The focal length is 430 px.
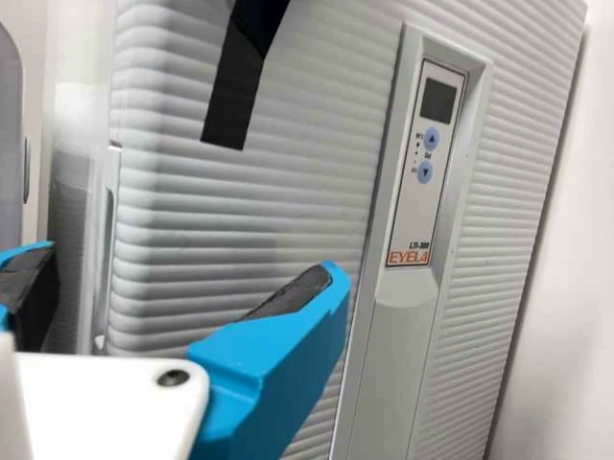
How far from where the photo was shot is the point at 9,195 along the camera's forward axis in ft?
0.647

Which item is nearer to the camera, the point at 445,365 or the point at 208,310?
the point at 208,310

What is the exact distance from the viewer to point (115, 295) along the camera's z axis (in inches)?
7.20

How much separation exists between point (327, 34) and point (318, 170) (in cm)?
6.3

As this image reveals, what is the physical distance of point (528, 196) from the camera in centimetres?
32.5

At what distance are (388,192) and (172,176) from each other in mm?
122

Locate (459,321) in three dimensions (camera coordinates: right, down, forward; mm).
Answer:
(109, 66, 312)

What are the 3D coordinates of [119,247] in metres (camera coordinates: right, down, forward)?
(-0.078, 0.008, 0.180)

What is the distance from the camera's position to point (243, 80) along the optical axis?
0.605 ft

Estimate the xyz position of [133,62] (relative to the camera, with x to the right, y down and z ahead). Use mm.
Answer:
(-66, -64, 166)

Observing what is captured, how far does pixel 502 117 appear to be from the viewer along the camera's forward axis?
28.8 centimetres

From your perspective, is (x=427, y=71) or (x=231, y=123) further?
(x=427, y=71)

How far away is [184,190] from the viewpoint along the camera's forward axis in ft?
0.595

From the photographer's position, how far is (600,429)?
34.8 cm

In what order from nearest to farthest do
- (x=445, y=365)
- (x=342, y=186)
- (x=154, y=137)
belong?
(x=154, y=137) → (x=342, y=186) → (x=445, y=365)

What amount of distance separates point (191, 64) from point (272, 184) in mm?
62

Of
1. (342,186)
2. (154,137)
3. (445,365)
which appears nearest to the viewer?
(154,137)

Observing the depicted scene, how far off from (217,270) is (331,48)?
0.118 m

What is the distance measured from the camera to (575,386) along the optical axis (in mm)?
358

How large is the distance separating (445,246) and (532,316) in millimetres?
144

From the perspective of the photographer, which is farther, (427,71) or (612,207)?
(612,207)

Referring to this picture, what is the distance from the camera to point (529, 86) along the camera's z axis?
0.297 metres

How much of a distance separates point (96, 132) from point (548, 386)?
0.388 m
